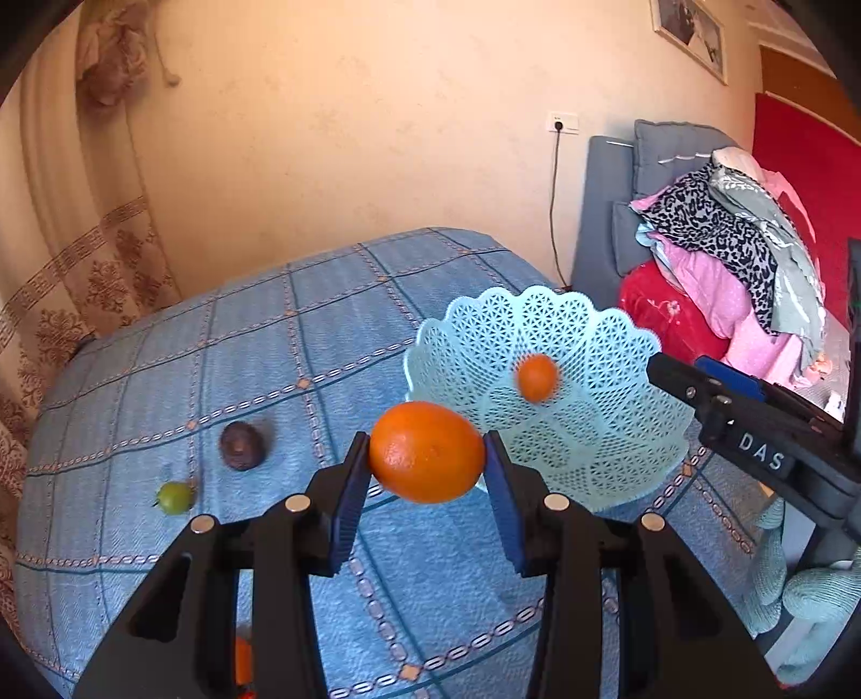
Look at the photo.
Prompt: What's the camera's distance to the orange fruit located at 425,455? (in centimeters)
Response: ~10.3 cm

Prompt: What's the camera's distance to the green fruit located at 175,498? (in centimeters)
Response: ~18.8 cm

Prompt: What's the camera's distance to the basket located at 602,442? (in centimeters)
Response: ~22.8 cm

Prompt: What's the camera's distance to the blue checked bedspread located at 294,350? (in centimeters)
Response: ~33.3 cm

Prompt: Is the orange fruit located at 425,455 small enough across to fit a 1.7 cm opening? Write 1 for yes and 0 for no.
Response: 0

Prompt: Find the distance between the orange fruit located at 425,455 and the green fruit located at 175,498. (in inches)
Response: ~9.1 in

